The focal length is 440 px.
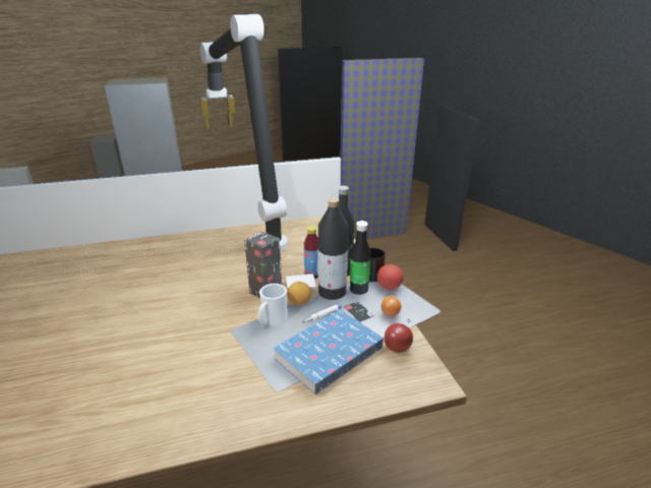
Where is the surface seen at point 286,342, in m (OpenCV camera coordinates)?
(-0.100, 0.251, 1.137)

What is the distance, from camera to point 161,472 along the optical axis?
0.873m

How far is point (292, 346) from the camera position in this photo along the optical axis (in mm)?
1124

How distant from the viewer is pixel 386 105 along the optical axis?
267.7cm

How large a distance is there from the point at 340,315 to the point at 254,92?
75.3cm

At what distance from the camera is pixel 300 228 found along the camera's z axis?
69.96 inches

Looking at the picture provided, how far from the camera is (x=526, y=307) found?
242.1cm

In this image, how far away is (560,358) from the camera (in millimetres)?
2081

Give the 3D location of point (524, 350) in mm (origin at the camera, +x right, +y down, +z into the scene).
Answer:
(952, 509, 2128)

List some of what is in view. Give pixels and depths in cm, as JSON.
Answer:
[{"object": "box", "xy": [262, 261], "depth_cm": 127.9}, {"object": "mug", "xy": [273, 306], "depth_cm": 121.2}, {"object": "bottle", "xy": [311, 252], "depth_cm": 140.7}, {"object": "book", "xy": [328, 350], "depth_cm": 111.1}]

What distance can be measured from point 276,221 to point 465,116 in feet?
5.221

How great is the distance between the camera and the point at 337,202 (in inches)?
48.52

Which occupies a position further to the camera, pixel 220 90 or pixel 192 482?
pixel 220 90

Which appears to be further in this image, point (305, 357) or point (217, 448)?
point (305, 357)

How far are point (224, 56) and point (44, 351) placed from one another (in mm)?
1190

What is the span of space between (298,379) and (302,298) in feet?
0.914

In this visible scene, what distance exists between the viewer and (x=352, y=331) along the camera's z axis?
1172 mm

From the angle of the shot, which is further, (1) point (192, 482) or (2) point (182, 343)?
(1) point (192, 482)
